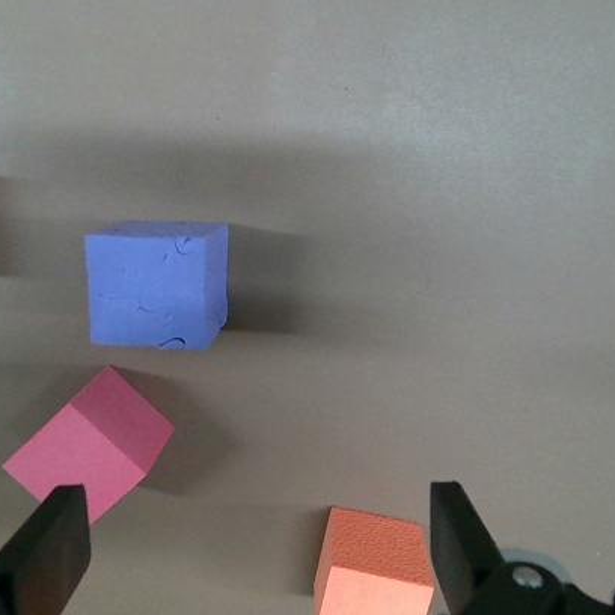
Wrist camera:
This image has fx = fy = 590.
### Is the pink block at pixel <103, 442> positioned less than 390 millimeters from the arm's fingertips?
yep

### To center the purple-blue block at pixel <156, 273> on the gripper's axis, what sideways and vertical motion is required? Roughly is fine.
60 millimeters to the left and 47 millimeters up

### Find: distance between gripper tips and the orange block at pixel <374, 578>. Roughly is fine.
203 millimeters

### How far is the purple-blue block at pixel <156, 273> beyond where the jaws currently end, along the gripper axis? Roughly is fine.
139 millimeters

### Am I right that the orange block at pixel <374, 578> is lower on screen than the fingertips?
yep

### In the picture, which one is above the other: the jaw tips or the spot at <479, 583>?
the jaw tips

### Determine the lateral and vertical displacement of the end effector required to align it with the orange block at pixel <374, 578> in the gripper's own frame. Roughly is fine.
55 millimeters to the right and 126 millimeters down

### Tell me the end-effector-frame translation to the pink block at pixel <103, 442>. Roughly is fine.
95 millimeters to the left, 47 millimeters down and 151 millimeters forward

